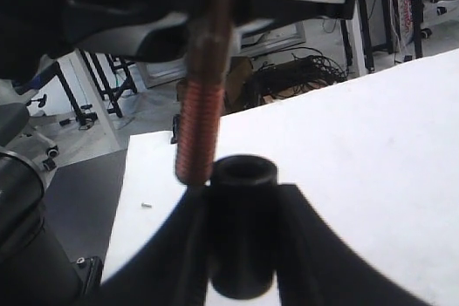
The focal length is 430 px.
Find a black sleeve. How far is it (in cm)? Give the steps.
Position in the image: (242, 231)
Opposite edges: (243, 154), (243, 299)
Span in the image = 299 − 154 = 145 px
Real span ≈ 3.7 cm
Distance = focal length × real span / span in the image = 430 × 3.7 / 145 = 11.0 cm
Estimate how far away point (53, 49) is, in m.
0.244
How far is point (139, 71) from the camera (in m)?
2.899
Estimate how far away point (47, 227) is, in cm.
41.3
